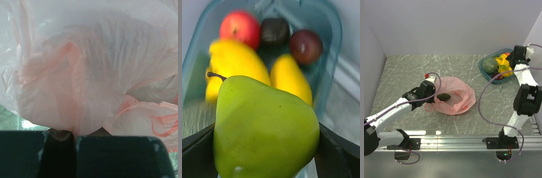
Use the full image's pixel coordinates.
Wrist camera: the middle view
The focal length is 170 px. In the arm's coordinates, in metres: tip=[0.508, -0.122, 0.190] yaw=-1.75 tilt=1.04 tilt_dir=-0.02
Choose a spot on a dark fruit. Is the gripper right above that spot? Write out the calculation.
Dark fruit: at (274, 31)
Where the gripper would land: (268, 124)
Gap right in the picture ≈ -0.030 m (measured parallel to the ground, though from here the point appears right of the landing spot)
Gap up in the picture ≈ 0.164 m
Picture right, in the arm's axes = (cos(yaw), sin(yaw)) = (cos(-1.75), sin(-1.75)) = (-0.178, -0.984)
Picture up, in the arm's axes = (-sin(yaw), cos(yaw)) = (0.984, -0.178)
Move = gap right × picture right + gap up × picture up = -0.030 × (-0.178, -0.984) + 0.164 × (0.984, -0.178) = (0.167, 0.000) m
Target = tip + move = (0.508, -0.122) + (0.167, 0.000) = (0.675, -0.122) m
Distance to move = √(0.167² + 0.000²) = 0.167 m
Lined up (within 0.02 m)? 0.167 ≥ 0.02, so no
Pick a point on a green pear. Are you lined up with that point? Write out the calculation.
Green pear: at (262, 130)
Where the gripper would land: (268, 124)
Gap right in the picture ≈ 0.014 m (measured parallel to the ground, though from here the point appears left of the landing spot)
Gap up in the picture ≈ -0.005 m
Picture right, in the arm's axes = (cos(yaw), sin(yaw)) = (cos(-1.75), sin(-1.75)) = (-0.178, -0.984)
Picture up, in the arm's axes = (-sin(yaw), cos(yaw)) = (0.984, -0.178)
Move = gap right × picture right + gap up × picture up = 0.014 × (-0.178, -0.984) + (-0.005) × (0.984, -0.178) = (-0.007, -0.013) m
Target = tip + move = (0.508, -0.122) + (-0.007, -0.013) = (0.501, -0.135) m
Distance to move = √((-0.007)² + (-0.013)²) = 0.015 m
Lined up (within 0.02 m)? 0.015 < 0.02, so yes
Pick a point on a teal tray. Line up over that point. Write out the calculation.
Teal tray: at (335, 38)
Where the gripper would land: (268, 124)
Gap right in the picture ≈ 0.068 m
Gap up in the picture ≈ 0.121 m
Picture right, in the arm's axes = (cos(yaw), sin(yaw)) = (cos(-1.75), sin(-1.75)) = (-0.178, -0.984)
Picture up, in the arm's axes = (-sin(yaw), cos(yaw)) = (0.984, -0.178)
Move = gap right × picture right + gap up × picture up = 0.068 × (-0.178, -0.984) + 0.121 × (0.984, -0.178) = (0.107, -0.088) m
Target = tip + move = (0.508, -0.122) + (0.107, -0.088) = (0.615, -0.210) m
Distance to move = √(0.107² + (-0.088)²) = 0.139 m
Lined up already (within 0.02 m)? 0.139 ≥ 0.02, so no
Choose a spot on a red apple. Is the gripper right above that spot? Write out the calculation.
Red apple: at (239, 26)
Where the gripper would land: (268, 124)
Gap right in the picture ≈ -0.083 m
Gap up in the picture ≈ 0.167 m
Picture right, in the arm's axes = (cos(yaw), sin(yaw)) = (cos(-1.75), sin(-1.75)) = (-0.178, -0.984)
Picture up, in the arm's axes = (-sin(yaw), cos(yaw)) = (0.984, -0.178)
Move = gap right × picture right + gap up × picture up = -0.083 × (-0.178, -0.984) + 0.167 × (0.984, -0.178) = (0.179, 0.052) m
Target = tip + move = (0.508, -0.122) + (0.179, 0.052) = (0.687, -0.070) m
Distance to move = √(0.179² + 0.052²) = 0.186 m
Lined up (within 0.02 m)? 0.186 ≥ 0.02, so no
